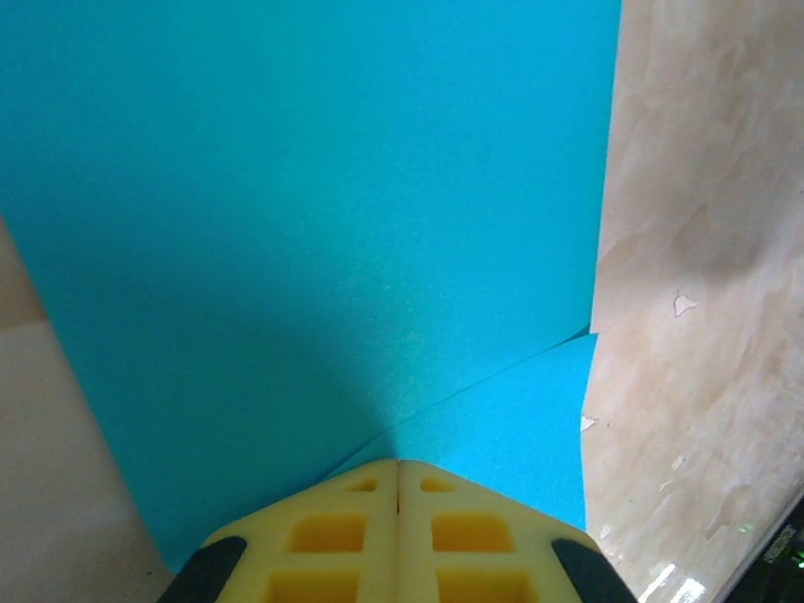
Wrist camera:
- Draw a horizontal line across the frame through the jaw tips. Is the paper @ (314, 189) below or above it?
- above
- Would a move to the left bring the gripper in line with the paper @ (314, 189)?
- yes
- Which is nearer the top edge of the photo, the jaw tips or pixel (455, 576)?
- the jaw tips
